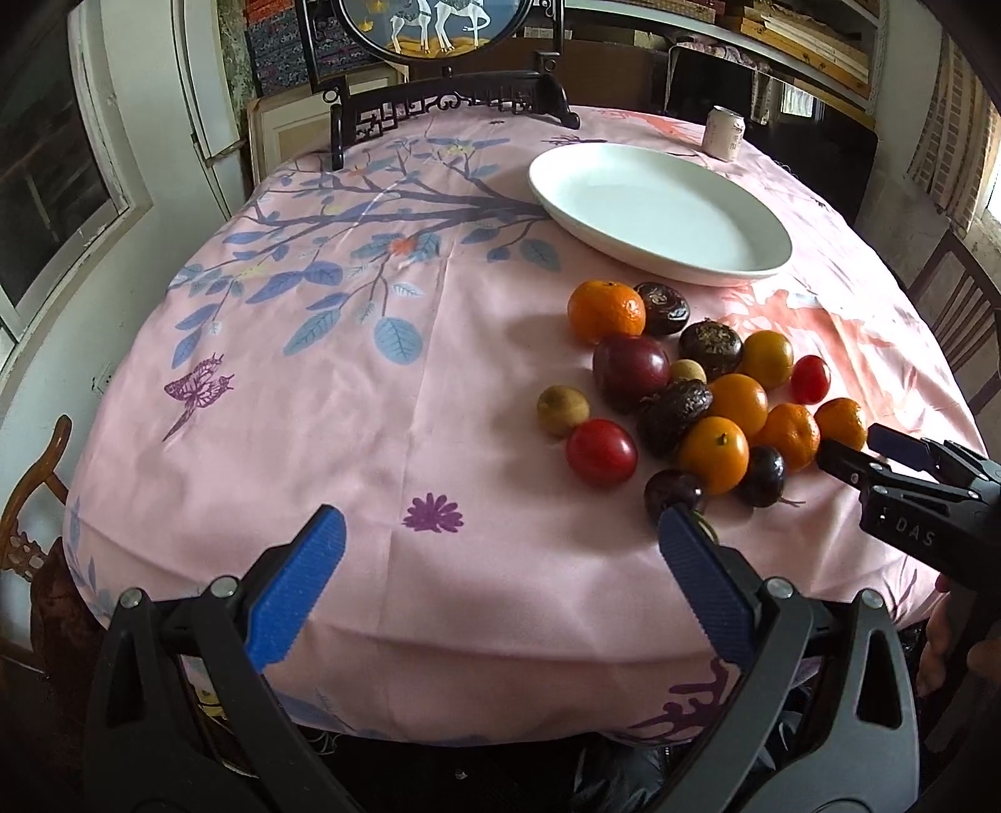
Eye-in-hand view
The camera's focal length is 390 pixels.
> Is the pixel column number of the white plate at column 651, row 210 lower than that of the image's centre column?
no
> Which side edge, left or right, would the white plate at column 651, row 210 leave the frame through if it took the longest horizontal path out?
left
